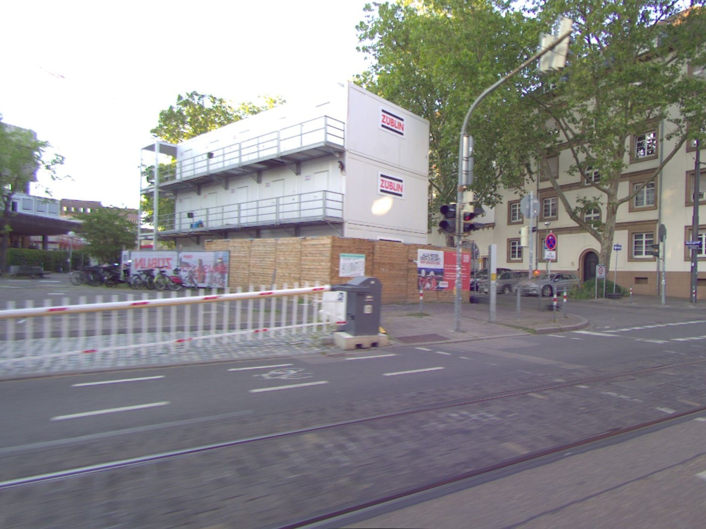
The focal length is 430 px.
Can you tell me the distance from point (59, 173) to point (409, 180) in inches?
1117

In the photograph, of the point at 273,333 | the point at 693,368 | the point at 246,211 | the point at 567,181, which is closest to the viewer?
the point at 693,368

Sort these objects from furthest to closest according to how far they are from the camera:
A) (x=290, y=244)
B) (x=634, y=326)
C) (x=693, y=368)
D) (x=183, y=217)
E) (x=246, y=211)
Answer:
(x=183, y=217) → (x=246, y=211) → (x=290, y=244) → (x=634, y=326) → (x=693, y=368)

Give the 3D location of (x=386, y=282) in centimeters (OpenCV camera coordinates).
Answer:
(137, 72, 1774)

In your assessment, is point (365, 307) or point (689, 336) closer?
point (365, 307)

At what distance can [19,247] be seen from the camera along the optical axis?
4216cm

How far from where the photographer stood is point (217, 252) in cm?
2193

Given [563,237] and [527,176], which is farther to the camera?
[527,176]

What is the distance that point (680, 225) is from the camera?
25.1 m

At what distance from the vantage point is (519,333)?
10.6 metres

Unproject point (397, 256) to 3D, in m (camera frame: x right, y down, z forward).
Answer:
(1.90, -0.32, 18.20)

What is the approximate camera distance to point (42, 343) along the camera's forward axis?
826 centimetres

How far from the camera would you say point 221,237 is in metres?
21.9

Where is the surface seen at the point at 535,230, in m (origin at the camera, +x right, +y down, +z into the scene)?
(14.84, -2.67, 34.57)

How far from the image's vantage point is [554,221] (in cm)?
3303

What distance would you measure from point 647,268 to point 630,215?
359 centimetres

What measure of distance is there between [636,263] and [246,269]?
24430mm

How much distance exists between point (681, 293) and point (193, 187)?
89.9 ft

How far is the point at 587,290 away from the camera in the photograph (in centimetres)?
2373

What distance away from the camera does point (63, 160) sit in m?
33.2

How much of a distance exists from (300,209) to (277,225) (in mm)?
1771

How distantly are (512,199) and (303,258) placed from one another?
26092 mm
